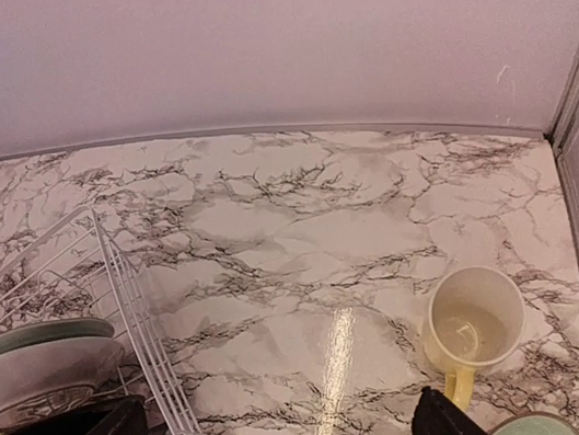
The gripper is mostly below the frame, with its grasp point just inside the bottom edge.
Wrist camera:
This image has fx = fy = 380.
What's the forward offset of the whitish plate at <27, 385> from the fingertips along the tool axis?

9.8 cm

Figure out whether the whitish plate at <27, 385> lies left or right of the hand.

Left

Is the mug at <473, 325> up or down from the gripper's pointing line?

Down

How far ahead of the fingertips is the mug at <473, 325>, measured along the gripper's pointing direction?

19.0 cm

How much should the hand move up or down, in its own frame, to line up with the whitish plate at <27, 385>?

Down: 12.3 cm

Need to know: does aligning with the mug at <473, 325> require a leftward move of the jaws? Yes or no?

No

